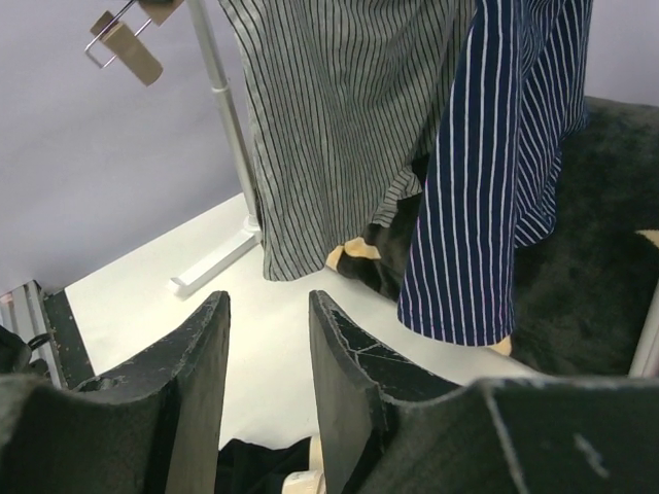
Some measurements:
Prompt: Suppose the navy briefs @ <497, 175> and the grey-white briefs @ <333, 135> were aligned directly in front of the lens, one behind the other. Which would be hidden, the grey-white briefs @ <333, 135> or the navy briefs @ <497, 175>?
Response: The grey-white briefs.

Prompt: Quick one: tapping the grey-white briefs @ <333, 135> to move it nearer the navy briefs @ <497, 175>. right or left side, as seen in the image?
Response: Left.

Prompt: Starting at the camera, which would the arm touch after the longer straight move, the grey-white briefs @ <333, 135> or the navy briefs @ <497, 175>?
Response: The grey-white briefs.

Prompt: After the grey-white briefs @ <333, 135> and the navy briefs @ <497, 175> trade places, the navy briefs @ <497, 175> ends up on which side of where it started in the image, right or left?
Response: Left.

